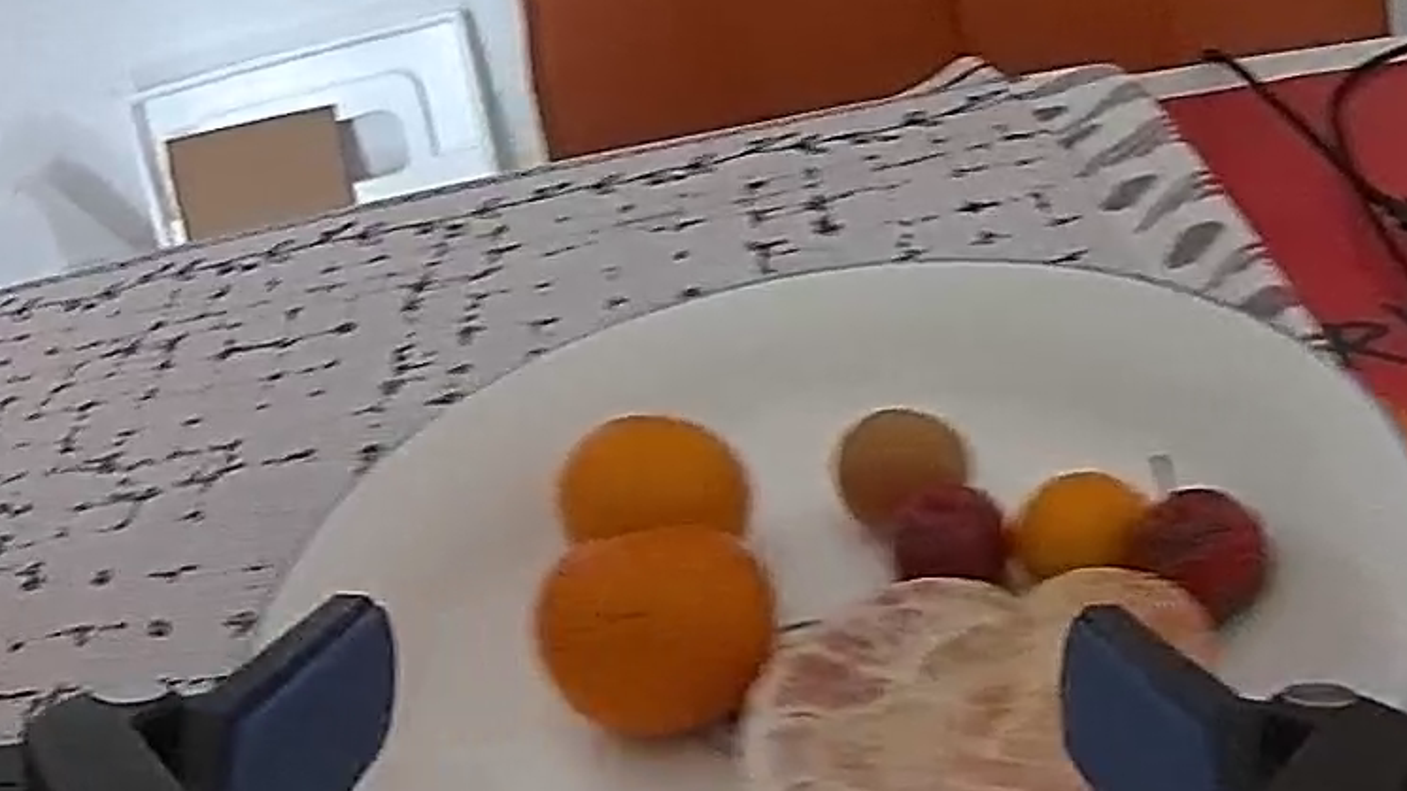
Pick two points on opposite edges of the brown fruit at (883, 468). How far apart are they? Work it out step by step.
Actual size ~ 2.6 cm
Opposite edges: (839, 496), (951, 427)
Size in pixels = sqrt((951 - 839)**2 + (496 - 427)**2) = 132 px
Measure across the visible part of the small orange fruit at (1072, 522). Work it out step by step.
Actual size ~ 2.5 cm
Opposite edges: (1014, 536), (1147, 506)
Size in pixels = sqrt((1147 - 1014)**2 + (536 - 506)**2) = 136 px
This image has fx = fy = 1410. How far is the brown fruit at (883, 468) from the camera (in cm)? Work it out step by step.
Depth = focal length * actual size / size in pixels = 1410 * 2.6 / 132 = 27.8 cm
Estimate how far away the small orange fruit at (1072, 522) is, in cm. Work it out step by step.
Depth = focal length * actual size / size in pixels = 1410 * 2.5 / 136 = 25.9 cm
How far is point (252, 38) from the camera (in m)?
1.722
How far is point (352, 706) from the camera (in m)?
0.116
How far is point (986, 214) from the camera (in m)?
0.417
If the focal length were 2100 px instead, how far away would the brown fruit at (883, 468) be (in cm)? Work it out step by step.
Depth = focal length * actual size / size in pixels = 2100 * 2.6 / 132 = 41.4 cm
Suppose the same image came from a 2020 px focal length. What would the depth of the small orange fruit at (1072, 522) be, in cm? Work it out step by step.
Depth = focal length * actual size / size in pixels = 2020 * 2.5 / 136 = 37.1 cm
